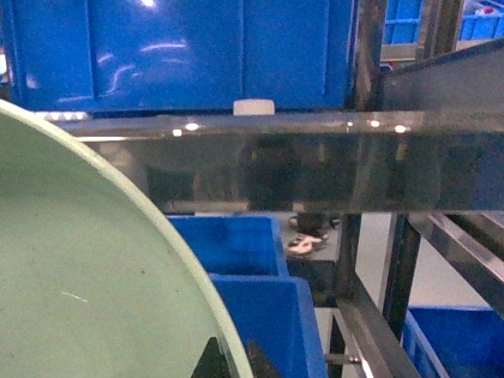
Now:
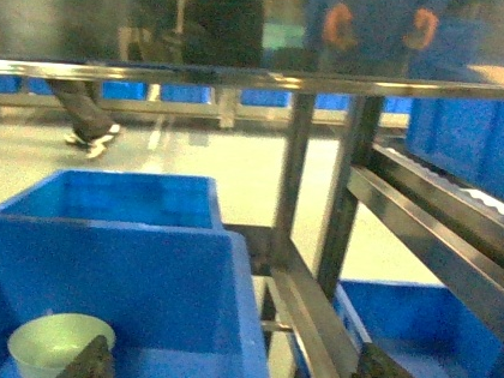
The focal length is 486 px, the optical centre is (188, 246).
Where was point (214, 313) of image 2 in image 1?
[284, 352]
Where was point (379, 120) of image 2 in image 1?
hidden
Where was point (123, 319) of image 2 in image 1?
hidden
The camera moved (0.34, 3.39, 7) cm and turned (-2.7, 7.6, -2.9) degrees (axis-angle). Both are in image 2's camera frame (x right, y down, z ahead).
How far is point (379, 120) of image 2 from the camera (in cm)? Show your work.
In image 1: hidden, so can't triangulate
Depth: about 85.1 cm
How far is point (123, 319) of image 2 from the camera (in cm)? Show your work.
In image 1: hidden, so can't triangulate
Depth: about 61.6 cm
